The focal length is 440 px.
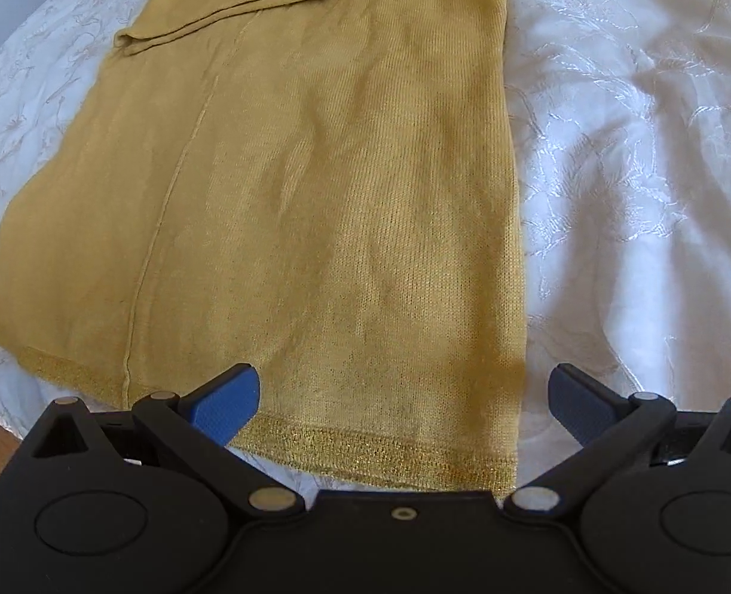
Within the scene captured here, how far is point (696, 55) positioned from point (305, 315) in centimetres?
24.3

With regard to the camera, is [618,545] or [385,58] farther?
[385,58]

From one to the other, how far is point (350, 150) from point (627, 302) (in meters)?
0.135

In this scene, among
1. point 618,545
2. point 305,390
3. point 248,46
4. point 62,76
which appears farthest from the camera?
point 62,76

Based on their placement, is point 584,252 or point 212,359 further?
point 212,359

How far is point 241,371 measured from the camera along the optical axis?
124 mm

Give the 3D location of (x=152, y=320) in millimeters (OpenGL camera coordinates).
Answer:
(-110, -13, -210)

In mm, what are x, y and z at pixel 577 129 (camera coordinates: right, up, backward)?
(90, 71, -165)

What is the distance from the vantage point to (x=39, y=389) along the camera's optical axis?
238 millimetres

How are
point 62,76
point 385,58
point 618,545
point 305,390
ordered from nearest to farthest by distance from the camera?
point 618,545, point 305,390, point 385,58, point 62,76

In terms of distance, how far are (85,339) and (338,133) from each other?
0.188 m

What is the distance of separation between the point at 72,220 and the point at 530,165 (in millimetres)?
294

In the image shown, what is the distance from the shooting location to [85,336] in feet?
0.745

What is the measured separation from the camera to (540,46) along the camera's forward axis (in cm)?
18.7

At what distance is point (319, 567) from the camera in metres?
0.047

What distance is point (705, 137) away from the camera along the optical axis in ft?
0.470

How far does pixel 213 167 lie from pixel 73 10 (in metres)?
0.658

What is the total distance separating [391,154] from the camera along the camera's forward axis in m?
0.189

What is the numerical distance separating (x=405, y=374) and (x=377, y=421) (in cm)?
2.1

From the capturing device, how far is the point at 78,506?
0.166 ft

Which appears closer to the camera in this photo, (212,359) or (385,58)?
(212,359)

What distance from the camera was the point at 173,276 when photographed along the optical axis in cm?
21.2

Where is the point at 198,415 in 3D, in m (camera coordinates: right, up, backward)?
(-0.040, -0.028, -0.099)
